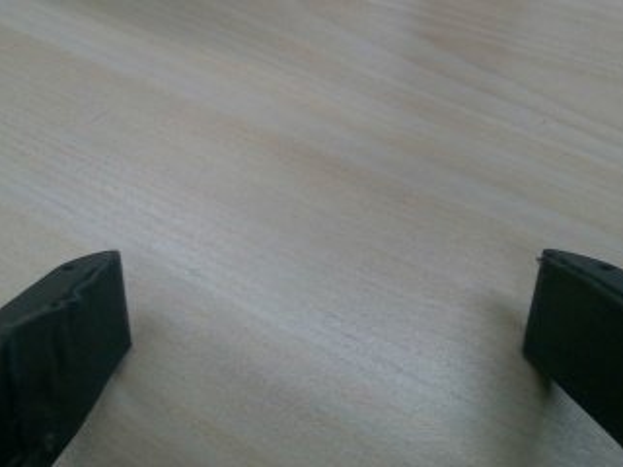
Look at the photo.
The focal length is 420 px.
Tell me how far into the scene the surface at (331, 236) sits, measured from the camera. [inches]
4.4 in from the camera.
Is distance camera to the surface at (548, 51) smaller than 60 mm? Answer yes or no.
no
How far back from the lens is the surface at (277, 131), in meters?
Maybe 0.126 m.
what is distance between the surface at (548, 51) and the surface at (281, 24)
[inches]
The distance is about 3.6 in.
